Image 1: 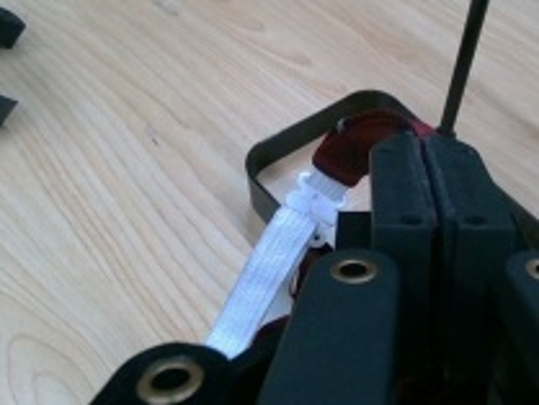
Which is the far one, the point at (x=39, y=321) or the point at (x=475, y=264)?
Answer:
The point at (x=39, y=321) is further.
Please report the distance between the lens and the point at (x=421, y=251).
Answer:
It's about 3.1 inches away.
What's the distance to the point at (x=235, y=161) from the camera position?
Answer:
The depth is 13.0 inches.
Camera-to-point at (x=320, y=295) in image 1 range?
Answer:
About 2.7 inches from the camera.
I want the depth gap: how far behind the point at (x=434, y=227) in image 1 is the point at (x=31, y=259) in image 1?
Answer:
My estimate is 8.6 inches.
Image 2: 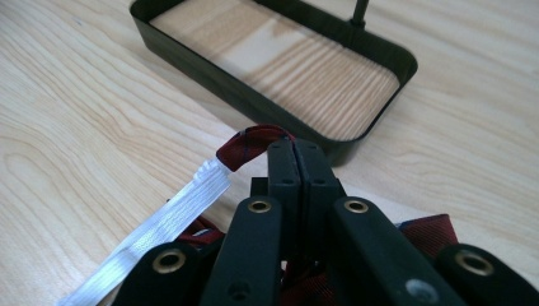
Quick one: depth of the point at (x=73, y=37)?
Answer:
I'd estimate 9.2 inches.
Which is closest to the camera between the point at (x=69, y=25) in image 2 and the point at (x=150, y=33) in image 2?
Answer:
Going with the point at (x=150, y=33) in image 2.
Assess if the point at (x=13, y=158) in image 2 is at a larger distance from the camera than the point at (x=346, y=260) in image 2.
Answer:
Yes.
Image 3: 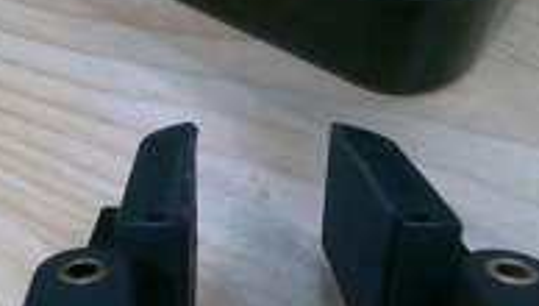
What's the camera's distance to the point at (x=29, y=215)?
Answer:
Its depth is about 4.9 inches.
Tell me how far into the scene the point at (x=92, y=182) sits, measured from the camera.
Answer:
Around 5.1 inches.
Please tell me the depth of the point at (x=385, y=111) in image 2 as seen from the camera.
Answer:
I'd say 6.7 inches.
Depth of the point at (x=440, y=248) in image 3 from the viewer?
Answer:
2.9 inches, roughly.
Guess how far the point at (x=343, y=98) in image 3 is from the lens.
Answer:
I'd estimate 5.4 inches.
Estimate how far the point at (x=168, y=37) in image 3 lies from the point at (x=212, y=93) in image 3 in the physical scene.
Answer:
I'd say 0.8 inches.
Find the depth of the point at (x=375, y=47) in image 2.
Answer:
It's 7.8 inches away.
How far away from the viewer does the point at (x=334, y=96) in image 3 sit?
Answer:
I'd say 5.4 inches.
